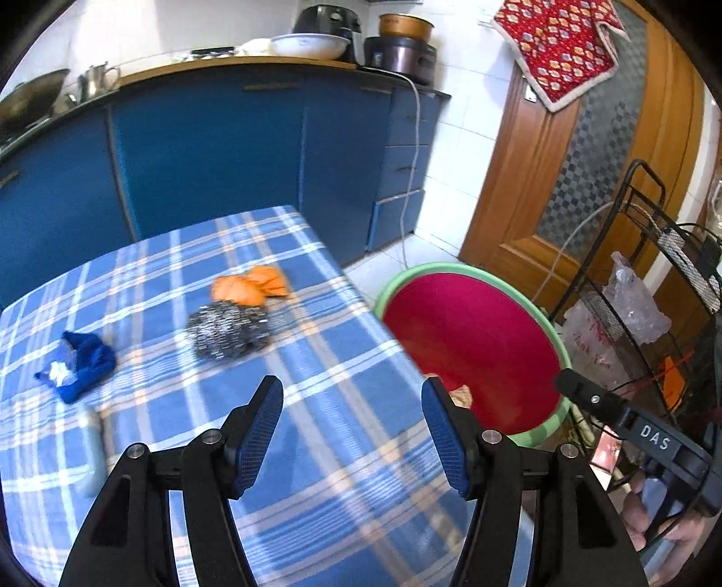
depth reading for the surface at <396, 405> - 18.6 cm
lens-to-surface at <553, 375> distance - 26.5 cm
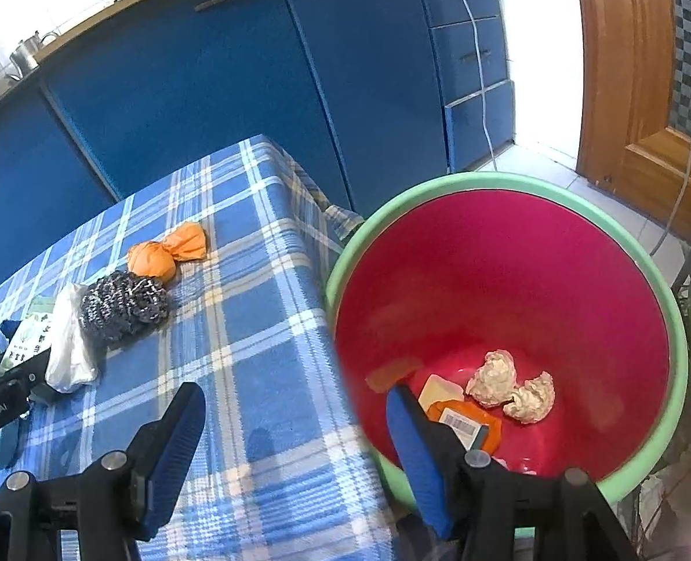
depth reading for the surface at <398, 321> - 33.0 cm
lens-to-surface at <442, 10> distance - 73.2 cm
